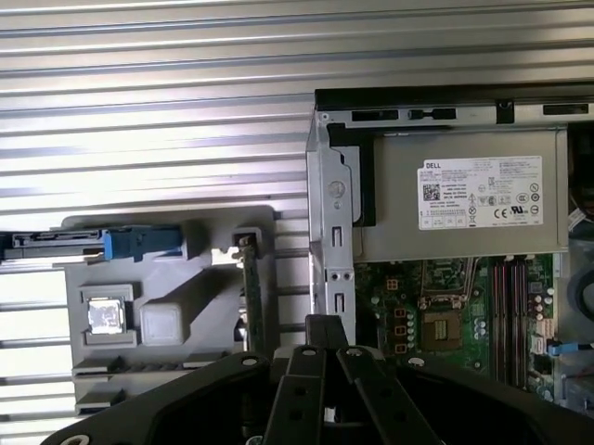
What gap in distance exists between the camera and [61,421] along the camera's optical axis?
38.7 cm

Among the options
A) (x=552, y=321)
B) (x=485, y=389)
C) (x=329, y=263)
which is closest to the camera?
(x=485, y=389)

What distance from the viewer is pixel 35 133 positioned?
1.225 feet

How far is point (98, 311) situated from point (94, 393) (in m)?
0.088

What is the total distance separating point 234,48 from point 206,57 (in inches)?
1.17

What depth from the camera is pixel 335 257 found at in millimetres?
209

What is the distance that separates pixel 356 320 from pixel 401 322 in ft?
0.543

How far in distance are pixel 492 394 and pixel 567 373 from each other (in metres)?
0.401

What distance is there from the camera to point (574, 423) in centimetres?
7.8

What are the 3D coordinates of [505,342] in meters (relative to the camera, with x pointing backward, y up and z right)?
(-0.370, -0.118, 0.211)

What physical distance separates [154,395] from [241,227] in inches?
11.26

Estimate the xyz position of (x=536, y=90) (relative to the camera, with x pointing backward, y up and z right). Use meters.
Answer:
(-0.211, 0.080, 0.139)

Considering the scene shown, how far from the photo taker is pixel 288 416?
0.262ft

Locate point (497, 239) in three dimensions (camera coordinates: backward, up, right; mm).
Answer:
(-225, -8, 124)

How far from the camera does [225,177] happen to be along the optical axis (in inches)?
14.78

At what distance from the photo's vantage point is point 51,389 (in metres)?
0.385

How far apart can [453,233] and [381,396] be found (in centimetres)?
16.0

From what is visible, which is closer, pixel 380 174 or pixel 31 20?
pixel 380 174

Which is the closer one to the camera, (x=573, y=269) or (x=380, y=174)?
(x=380, y=174)

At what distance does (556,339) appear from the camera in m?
0.384

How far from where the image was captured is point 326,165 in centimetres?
20.6

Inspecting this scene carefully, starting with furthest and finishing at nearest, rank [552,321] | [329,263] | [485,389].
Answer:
[552,321] > [329,263] > [485,389]

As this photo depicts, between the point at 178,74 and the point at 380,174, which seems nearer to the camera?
the point at 380,174
